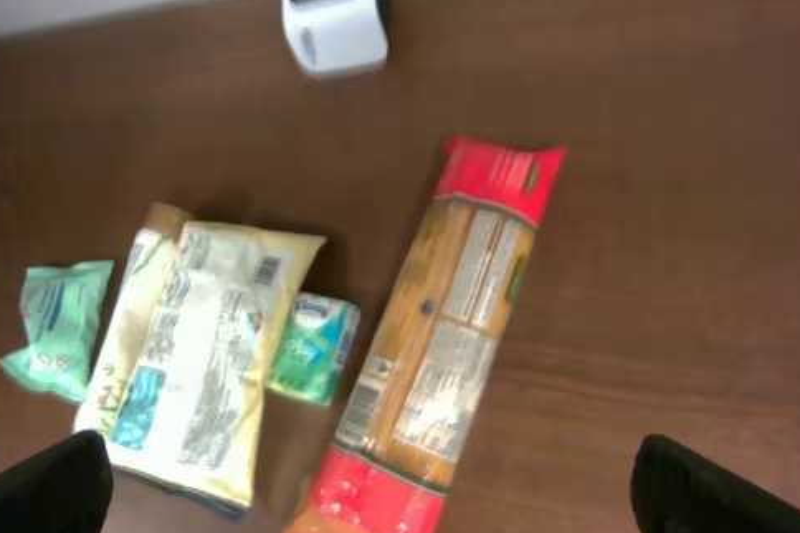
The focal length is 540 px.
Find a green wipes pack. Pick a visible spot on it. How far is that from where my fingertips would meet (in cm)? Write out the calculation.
Where the fingertips would meet: at (367, 461), depth ~ 9.5 cm
Green wipes pack: at (63, 292), depth ~ 49.5 cm
Ahead = object depth - fingertip depth = 49.5 - 9.5 = 40.0 cm
Right of the fingertips ~ -28.3 cm
Down from the fingertips ~ -0.9 cm
Total distance = sqrt(ahead**2 + right**2 + down**2) = sqrt(40.0**2 + (-28.3)**2 + (-0.9)**2) = 49.0 cm
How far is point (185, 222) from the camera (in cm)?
46.3
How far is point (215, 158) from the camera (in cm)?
53.8
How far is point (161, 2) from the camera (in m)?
0.670
